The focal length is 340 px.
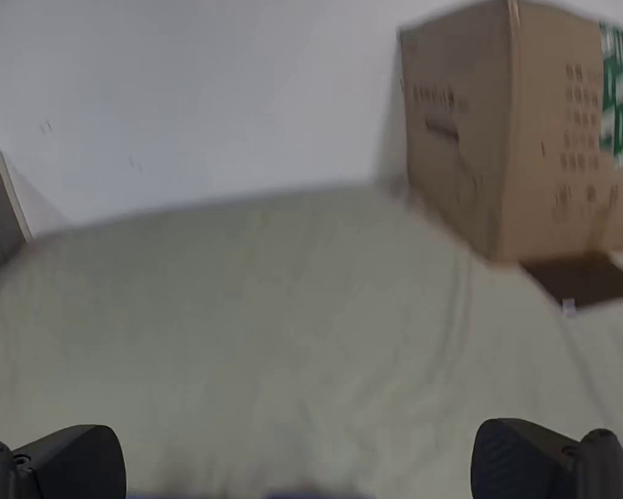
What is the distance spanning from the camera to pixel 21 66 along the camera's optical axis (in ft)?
2.74

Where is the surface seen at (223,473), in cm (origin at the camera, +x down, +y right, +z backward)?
(23.8, -9.2, -30.9)

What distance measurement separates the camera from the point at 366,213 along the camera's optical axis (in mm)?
896

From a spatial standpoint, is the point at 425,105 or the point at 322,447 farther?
the point at 425,105

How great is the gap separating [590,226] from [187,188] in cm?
116.5

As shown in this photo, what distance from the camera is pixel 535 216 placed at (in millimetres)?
574

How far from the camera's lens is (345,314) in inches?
21.11

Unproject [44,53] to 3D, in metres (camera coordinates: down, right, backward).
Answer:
(-0.705, -0.912, -0.833)

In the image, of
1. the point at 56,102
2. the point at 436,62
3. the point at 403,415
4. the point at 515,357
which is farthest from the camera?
the point at 56,102

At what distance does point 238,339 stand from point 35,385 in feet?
1.18

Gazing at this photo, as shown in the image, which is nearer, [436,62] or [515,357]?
[515,357]

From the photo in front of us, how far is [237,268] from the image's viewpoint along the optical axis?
2.291ft

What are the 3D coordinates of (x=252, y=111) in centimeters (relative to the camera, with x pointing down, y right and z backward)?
(-44.0, -18.4, -103.2)

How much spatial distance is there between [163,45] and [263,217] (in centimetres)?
64.9

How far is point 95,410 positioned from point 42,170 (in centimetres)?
110.2

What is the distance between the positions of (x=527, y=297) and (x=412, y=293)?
0.687 ft

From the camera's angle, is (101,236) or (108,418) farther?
(101,236)

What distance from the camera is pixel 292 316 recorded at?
1.783ft

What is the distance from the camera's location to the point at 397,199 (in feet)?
3.21

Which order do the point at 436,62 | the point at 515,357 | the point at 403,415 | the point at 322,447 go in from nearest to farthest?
1. the point at 322,447
2. the point at 403,415
3. the point at 515,357
4. the point at 436,62

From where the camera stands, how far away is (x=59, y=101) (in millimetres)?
925

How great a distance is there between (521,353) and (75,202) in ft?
4.61

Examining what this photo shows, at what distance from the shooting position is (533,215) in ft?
1.88
